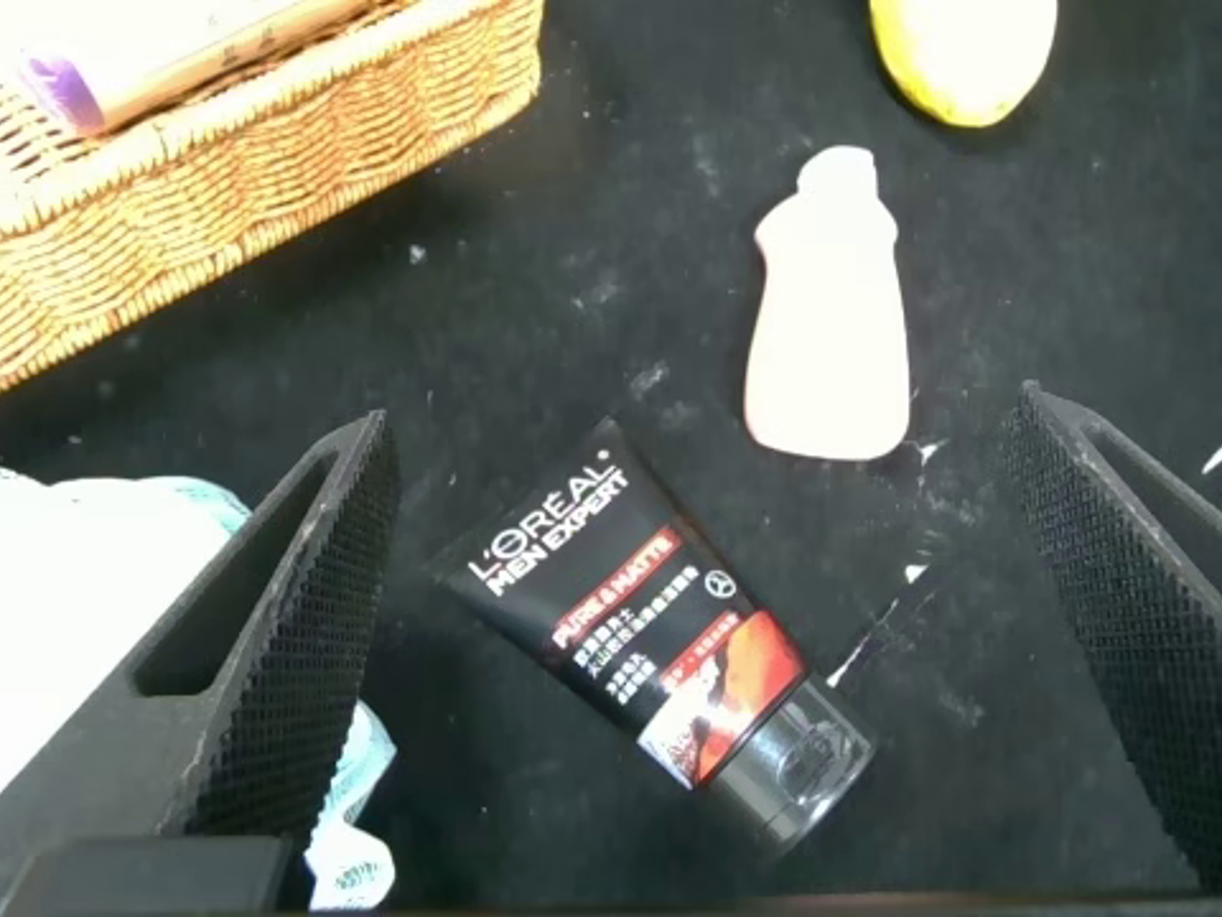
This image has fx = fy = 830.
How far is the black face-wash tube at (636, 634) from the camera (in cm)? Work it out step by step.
Actual size ≈ 12.2 cm
Edge pixels: (525, 499), (801, 836)
Apparent size = √((801 − 525)² + (836 − 499)²) = 436 px
Depth = focal length × actual size / apparent size = 830 × 12.2 / 436 = 23.2 cm
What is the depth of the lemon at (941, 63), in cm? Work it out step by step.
Actual size ≈ 6.1 cm
Edge pixels: (884, 63), (1045, 63)
Apparent size = 1045 − 884 = 161 px
Depth = focal length × actual size / apparent size = 830 × 6.1 / 161 = 31.4 cm
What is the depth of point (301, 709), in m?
0.088
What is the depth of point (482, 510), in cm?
25.6
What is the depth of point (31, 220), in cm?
19.0
